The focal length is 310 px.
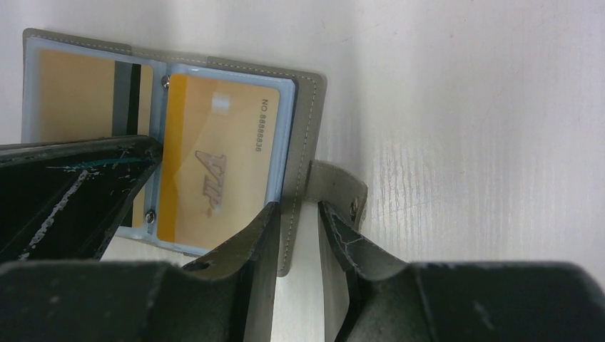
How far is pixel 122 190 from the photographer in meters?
0.138

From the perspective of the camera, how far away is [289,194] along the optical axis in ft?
0.500

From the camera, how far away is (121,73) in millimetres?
150

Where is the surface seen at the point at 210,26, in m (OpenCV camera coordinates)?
(-0.045, -0.073, 0.153)

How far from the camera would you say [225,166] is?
5.85 inches

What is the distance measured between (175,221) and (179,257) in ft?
0.080

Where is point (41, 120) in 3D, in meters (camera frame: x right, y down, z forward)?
(-0.133, -0.026, 0.156)

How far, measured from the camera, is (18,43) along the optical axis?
0.168 m

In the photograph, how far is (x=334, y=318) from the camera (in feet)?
0.265

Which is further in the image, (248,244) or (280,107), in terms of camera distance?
(280,107)

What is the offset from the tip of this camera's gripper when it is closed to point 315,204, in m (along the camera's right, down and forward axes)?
(0.009, -0.001, 0.006)

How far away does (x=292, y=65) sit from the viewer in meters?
0.150

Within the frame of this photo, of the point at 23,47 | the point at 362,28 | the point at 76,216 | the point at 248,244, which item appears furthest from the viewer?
the point at 23,47

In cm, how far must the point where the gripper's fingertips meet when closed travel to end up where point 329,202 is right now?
1.6

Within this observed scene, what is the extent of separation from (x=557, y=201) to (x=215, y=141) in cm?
16.1

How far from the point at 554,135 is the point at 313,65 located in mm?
114

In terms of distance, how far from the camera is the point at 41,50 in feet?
0.495

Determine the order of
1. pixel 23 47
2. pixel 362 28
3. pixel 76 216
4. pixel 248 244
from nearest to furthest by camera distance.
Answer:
pixel 248 244 → pixel 76 216 → pixel 362 28 → pixel 23 47

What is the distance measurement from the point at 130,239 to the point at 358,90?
147 millimetres

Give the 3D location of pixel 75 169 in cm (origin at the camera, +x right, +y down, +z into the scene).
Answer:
(-8.8, -0.1, 11.9)

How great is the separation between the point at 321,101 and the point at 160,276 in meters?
0.127

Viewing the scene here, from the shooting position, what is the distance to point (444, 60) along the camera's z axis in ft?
0.459

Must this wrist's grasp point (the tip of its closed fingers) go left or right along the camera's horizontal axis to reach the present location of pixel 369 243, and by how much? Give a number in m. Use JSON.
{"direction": "right", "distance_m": 0.022}

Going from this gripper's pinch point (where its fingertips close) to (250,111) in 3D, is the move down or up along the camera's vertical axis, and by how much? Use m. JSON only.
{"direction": "up", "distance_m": 0.045}

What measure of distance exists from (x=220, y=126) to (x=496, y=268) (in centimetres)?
13.2

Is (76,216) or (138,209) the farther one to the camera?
(138,209)
